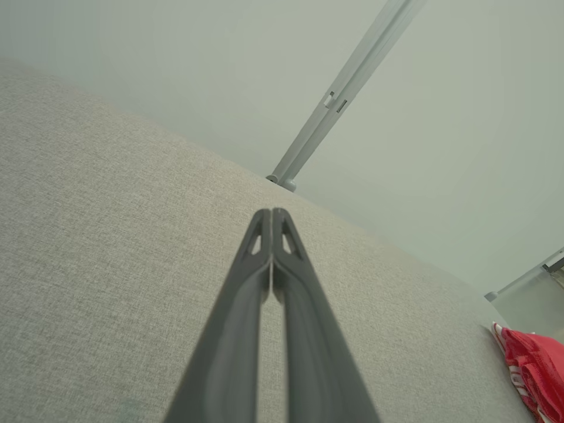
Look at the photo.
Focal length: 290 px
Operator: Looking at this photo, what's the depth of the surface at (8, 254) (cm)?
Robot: 17.3
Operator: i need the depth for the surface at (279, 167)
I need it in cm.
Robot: 79.1
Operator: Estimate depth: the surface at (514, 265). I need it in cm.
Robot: 106.6
